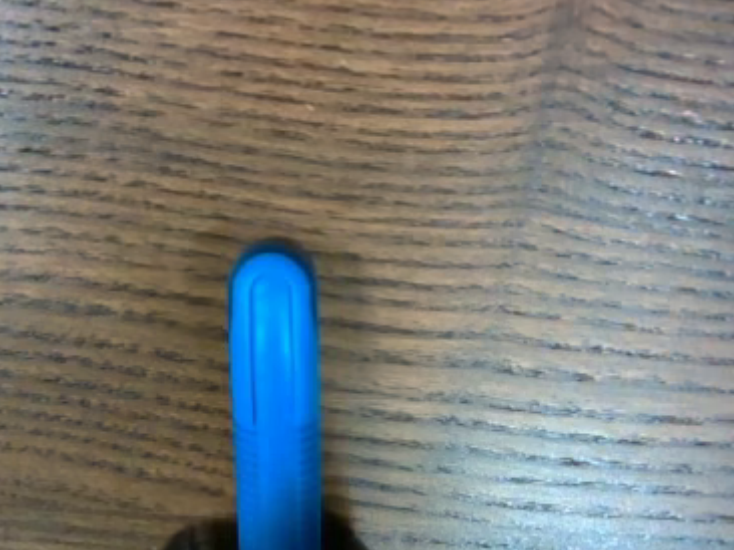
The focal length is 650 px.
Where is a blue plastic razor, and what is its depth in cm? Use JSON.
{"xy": [273, 338], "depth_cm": 7.7}
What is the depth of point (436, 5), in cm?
7.0
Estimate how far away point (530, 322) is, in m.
0.083
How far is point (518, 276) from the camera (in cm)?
8.1
